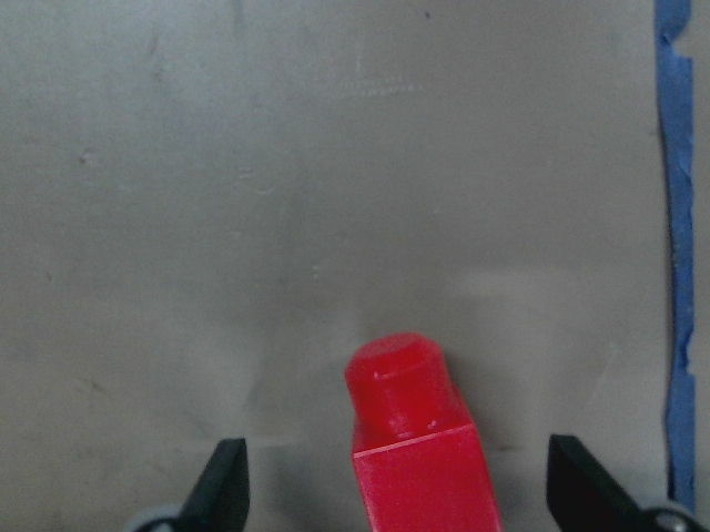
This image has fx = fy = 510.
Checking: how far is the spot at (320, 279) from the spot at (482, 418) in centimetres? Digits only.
6.3

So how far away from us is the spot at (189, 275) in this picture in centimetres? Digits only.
15.1

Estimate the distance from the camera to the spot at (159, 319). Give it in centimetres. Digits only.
15.2

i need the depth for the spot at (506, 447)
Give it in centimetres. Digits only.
15.3

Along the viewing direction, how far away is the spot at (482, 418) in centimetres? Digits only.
15.2

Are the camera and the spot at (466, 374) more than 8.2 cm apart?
yes

